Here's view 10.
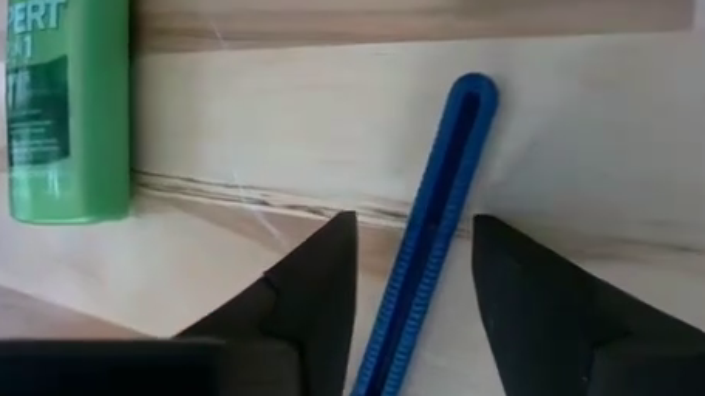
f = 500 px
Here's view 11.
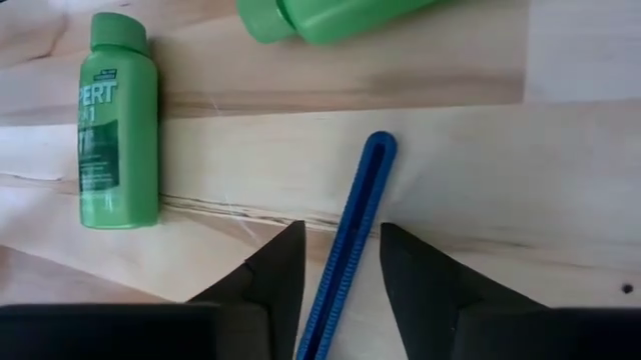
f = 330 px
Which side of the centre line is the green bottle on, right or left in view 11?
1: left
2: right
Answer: 1
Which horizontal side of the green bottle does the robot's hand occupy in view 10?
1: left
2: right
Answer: 2
